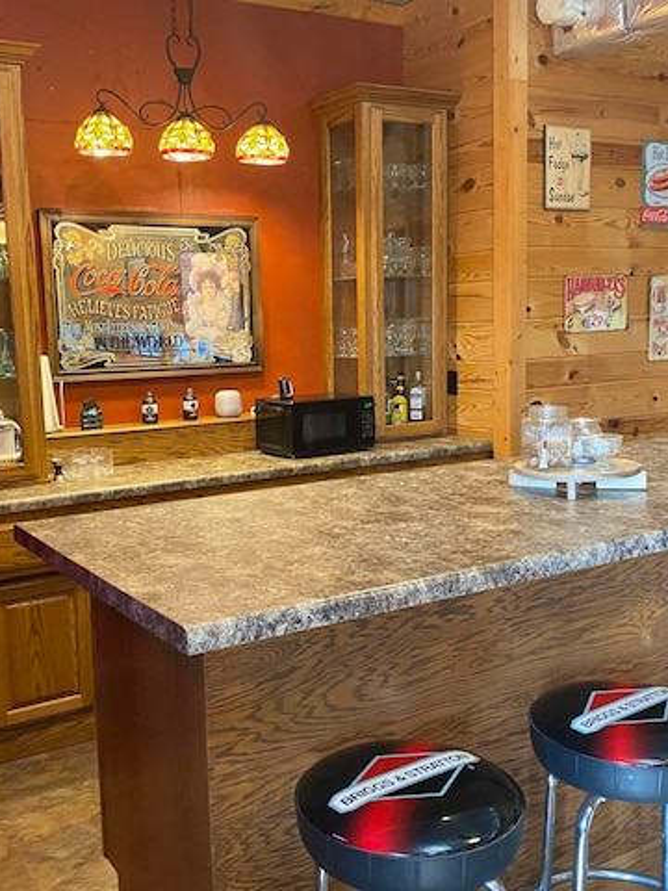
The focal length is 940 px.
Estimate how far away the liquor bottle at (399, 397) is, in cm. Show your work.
Edge pixels: (397, 372), (400, 424)
Real size ≈ 22.8 cm
Apparent size = sqrt((400 - 397)^2 + (424 - 372)^2) = 52 px
Distance from the camera = focal length * real size / apparent size = 940 * 22.8 / 52 = 412.2 cm
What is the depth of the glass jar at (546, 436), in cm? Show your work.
Edge pixels: (546, 404), (546, 470)
Real size ≈ 15.7 cm
Apparent size = 470 - 404 = 66 px
Distance from the camera = focal length * real size / apparent size = 940 * 15.7 / 66 = 223.6 cm
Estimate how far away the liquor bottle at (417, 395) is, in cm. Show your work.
Edge pixels: (418, 369), (418, 422)
Real size ≈ 23.2 cm
Apparent size = 422 - 369 = 53 px
Distance from the camera = focal length * real size / apparent size = 940 * 23.2 / 53 = 411.5 cm
